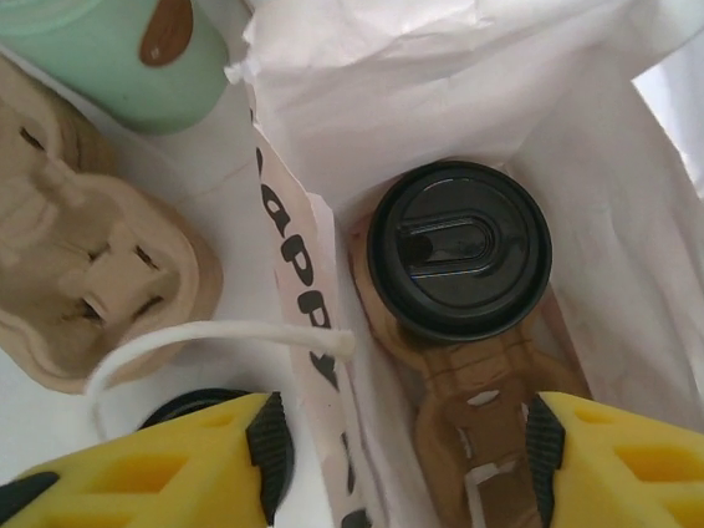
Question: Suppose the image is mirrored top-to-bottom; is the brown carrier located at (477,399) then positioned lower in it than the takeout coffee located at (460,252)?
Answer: No

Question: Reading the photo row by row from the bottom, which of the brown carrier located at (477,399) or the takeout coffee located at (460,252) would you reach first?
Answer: The brown carrier

